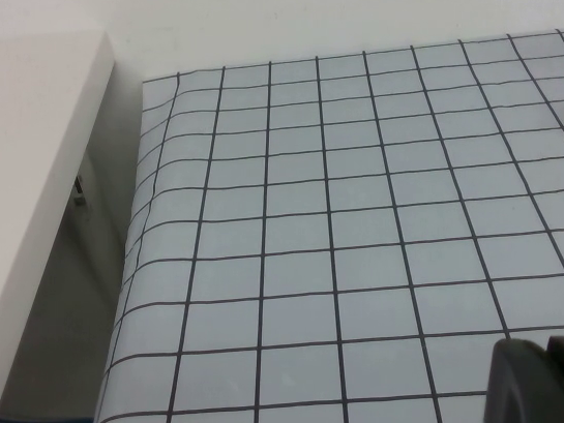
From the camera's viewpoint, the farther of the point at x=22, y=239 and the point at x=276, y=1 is the point at x=276, y=1.
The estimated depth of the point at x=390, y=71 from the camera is 27.6in.
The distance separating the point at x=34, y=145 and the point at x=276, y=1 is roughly 12.2in.
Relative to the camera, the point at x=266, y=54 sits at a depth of 29.9in.
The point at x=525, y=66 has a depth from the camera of 26.5in.
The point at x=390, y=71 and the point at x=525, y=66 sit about 5.6in from each other.
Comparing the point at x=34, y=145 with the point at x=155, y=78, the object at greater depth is the point at x=155, y=78.
